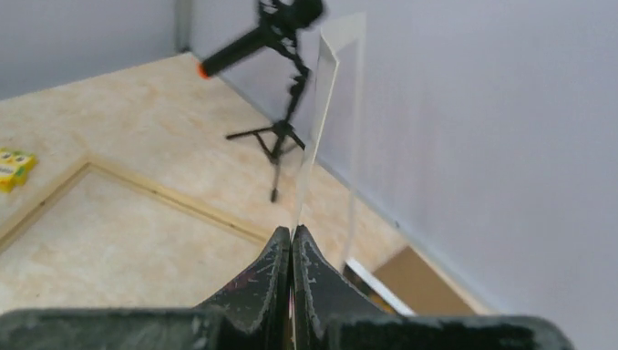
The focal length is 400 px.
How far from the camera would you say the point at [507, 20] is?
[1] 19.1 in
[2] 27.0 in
1
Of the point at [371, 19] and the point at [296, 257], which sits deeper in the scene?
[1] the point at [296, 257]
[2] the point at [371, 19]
2
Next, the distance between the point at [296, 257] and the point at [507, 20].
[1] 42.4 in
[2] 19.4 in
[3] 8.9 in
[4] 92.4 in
2
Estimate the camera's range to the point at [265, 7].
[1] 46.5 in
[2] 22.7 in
2
